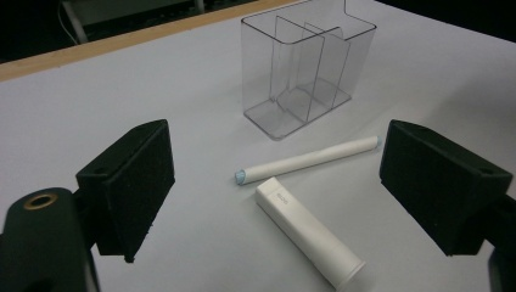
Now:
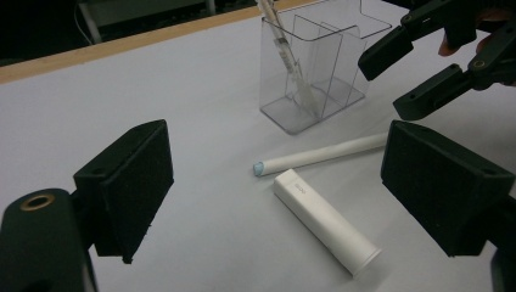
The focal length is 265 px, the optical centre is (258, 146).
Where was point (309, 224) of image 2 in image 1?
[292, 235]
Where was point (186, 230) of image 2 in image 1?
[164, 244]
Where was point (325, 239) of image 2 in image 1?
[308, 251]
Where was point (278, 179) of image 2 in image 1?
[259, 189]
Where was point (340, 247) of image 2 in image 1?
[322, 260]
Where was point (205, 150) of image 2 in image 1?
[185, 157]
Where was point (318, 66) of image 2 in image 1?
[300, 69]
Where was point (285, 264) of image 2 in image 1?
[266, 278]
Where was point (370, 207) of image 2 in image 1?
[355, 215]
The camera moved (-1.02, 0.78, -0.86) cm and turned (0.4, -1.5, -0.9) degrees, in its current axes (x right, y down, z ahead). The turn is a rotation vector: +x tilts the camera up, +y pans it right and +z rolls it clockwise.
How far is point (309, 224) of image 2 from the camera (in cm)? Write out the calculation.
Match in image 1: (292, 235)
Lens distortion: small
With the camera's turn undone = (292, 235) rotated by (-0.4, 1.5, 0.9) degrees = (298, 238)
Parallax in y = 238 − 224 = 14 px
Pixels from centre = 238 − 146 = 92 px
Depth = (focal length × move down − pixels from centre × move ahead) / parallax = (265 × 0.78 − 92 × (-0.86)) / 14 = (206.7 − (-79.12)) / 14 = 285.82 / 14 = 20.4 cm
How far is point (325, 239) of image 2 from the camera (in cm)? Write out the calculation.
Match in image 1: (308, 251)
Lens distortion: small
With the camera's turn undone = (308, 251) rotated by (-0.4, 1.5, 0.9) degrees = (314, 255)
Parallax in y = 255 − 239 = 16 px
Pixels from centre = 255 − 146 = 109 px
Depth = (focal length × move down − pixels from centre × move ahead) / parallax = (265 × 0.78 − 109 × (-0.86)) / 16 = (206.7 − (-93.74)) / 16 = 300.44 / 16 = 18.8 cm
